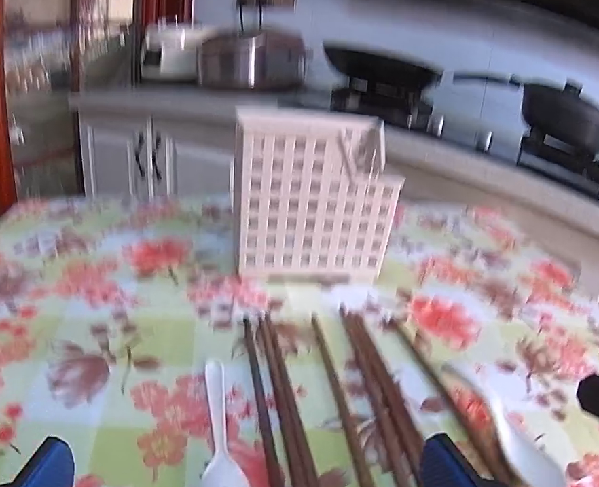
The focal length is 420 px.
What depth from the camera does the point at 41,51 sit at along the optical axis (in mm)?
1171

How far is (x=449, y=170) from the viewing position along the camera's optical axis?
0.704 m

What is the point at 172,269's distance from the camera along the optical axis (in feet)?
1.300

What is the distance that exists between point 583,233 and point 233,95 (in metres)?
0.912

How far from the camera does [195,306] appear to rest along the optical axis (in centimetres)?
34.5

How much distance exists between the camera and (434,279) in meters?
0.449

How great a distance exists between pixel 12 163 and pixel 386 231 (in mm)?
1369

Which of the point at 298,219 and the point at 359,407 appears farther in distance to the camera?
the point at 298,219

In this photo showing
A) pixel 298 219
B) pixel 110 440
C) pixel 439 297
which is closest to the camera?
pixel 110 440

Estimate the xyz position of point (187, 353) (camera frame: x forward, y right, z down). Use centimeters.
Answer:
(29.1, -8.2, 7.9)

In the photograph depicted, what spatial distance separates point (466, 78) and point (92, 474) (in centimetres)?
110.2

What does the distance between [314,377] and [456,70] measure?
1.179 m

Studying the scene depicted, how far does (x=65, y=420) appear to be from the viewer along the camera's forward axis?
216mm

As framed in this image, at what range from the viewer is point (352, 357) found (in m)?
0.311

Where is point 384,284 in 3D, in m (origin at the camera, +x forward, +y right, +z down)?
(0.421, 0.086, 0.040)

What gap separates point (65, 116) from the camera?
53.65 inches

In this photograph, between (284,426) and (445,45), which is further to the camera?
(445,45)

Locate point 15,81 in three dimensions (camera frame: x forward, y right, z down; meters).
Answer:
(1.119, -0.925, -0.609)

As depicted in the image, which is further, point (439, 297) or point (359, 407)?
point (439, 297)

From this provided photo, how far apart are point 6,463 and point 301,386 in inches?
7.94

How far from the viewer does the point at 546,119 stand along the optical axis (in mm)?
774

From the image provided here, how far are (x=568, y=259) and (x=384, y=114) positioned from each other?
52.5 cm

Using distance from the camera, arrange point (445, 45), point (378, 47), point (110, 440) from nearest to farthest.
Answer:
1. point (110, 440)
2. point (445, 45)
3. point (378, 47)
